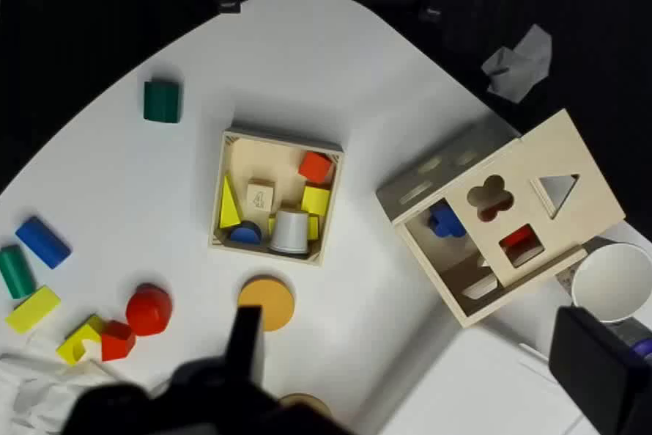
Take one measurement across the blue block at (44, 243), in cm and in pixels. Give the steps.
Physical size ≈ 6.4 cm
Edges: (23, 223), (62, 261)
Size in pixels = √((62 − 23)² + (261 − 223)²) = 54 px
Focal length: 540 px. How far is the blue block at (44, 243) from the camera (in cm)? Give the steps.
Distance = focal length × physical size ÷ size in pixels = 540 × 6.4 ÷ 54 = 64.0 cm
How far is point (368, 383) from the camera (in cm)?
74.3
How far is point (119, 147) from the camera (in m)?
0.64
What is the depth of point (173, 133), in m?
0.63
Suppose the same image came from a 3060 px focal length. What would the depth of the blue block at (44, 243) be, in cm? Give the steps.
Distance = focal length × physical size ÷ size in pixels = 3060 × 6.4 ÷ 54 = 362.7 cm
